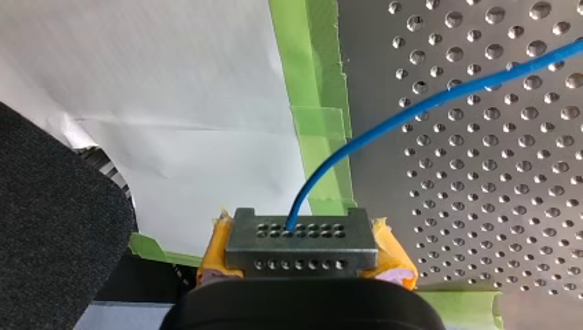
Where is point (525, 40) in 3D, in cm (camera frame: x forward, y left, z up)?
(21.6, -12.1, 7.1)

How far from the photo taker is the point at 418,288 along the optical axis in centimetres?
39.2

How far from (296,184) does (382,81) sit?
127 mm

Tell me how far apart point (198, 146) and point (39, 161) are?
20.6 cm

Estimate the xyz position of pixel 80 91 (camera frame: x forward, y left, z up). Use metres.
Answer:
(0.409, 0.209, 0.084)

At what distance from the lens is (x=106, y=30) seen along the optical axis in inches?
13.17

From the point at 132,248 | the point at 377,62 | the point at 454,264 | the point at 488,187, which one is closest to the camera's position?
the point at 377,62

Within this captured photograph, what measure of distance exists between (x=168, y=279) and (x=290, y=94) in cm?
69.5

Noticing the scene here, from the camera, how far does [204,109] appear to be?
1.136ft

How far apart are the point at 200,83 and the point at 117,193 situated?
24.9 centimetres

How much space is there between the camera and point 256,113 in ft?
1.053

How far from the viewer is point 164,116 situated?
0.379m

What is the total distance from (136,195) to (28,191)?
112 millimetres

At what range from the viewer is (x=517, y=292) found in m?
0.348

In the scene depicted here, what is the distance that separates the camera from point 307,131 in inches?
12.20

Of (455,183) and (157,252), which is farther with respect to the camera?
(157,252)

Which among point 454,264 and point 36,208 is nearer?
point 454,264

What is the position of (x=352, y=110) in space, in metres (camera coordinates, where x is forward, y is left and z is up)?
(0.283, -0.041, 0.045)

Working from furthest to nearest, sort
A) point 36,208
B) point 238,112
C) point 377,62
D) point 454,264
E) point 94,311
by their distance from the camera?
point 94,311 > point 36,208 > point 454,264 > point 238,112 > point 377,62

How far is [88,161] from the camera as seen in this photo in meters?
0.507

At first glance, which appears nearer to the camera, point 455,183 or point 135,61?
point 455,183

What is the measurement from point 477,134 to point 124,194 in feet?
1.357

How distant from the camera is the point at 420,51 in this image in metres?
0.241
